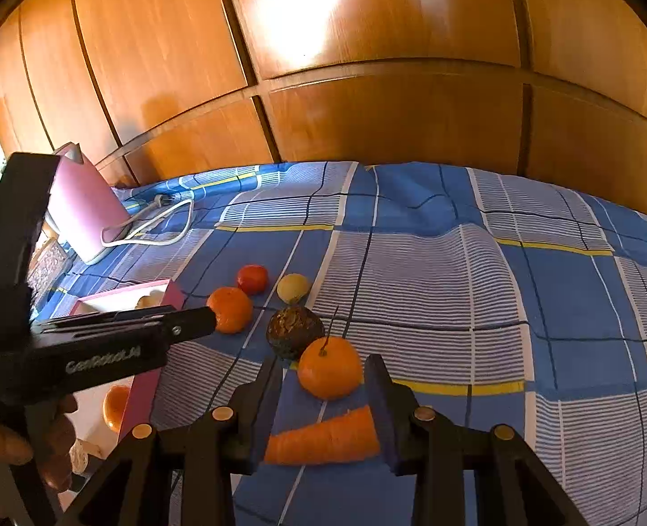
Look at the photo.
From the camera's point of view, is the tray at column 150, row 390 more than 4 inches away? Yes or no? Yes
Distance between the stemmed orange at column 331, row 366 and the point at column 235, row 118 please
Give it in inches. 16.2 inches
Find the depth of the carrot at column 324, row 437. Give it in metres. It's roughly 0.124 metres from the lens.
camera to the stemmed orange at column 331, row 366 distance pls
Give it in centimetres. 15.2 centimetres, roughly.
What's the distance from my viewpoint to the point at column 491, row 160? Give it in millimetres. The camera is 330 millimetres from the point at column 491, row 160.
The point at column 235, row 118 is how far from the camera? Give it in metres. About 0.393 metres.
